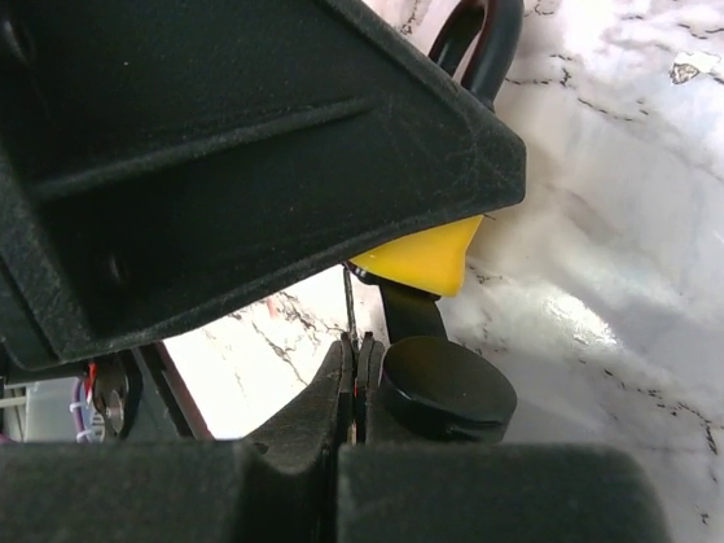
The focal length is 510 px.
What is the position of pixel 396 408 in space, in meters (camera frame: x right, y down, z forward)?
(0.006, 0.023, 0.085)

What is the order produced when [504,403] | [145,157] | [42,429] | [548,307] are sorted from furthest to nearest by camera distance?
[42,429] > [548,307] > [504,403] > [145,157]

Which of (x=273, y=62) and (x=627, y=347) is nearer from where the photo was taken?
(x=273, y=62)

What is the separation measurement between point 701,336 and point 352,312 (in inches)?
3.91

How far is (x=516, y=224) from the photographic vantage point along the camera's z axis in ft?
0.398

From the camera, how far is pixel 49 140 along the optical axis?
6.5 centimetres

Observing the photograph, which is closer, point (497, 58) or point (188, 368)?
point (497, 58)

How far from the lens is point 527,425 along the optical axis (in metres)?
0.119

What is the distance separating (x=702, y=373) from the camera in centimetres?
9.1

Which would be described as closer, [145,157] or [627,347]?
[145,157]

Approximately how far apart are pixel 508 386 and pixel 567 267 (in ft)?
0.114

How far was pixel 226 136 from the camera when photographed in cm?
7.1

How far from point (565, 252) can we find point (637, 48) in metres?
0.043

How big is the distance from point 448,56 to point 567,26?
27mm

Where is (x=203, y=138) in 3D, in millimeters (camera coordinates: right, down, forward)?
(-21, -18, 70)

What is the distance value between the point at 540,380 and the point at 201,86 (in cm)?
9.3

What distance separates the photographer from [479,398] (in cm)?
8.6

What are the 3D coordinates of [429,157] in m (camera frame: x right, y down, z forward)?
(0.012, -0.020, 0.088)

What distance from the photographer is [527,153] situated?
11.9 cm

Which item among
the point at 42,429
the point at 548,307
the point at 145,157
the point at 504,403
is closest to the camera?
the point at 145,157

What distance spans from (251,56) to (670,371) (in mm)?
93

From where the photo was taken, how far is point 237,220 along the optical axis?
81mm

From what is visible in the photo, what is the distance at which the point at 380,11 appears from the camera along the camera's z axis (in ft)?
0.519
